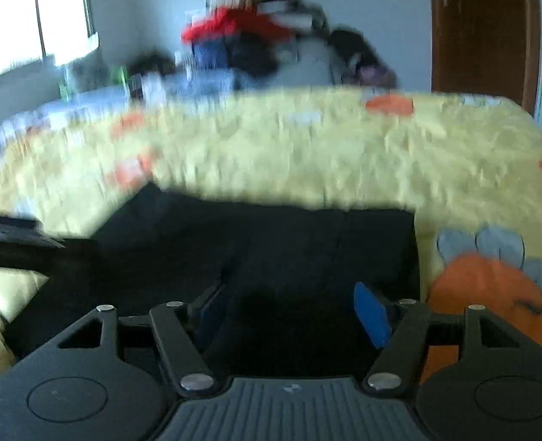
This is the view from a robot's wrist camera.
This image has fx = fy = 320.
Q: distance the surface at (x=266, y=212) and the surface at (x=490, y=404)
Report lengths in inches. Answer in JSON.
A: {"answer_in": 9}
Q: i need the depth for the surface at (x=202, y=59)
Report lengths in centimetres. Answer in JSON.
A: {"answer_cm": 178}
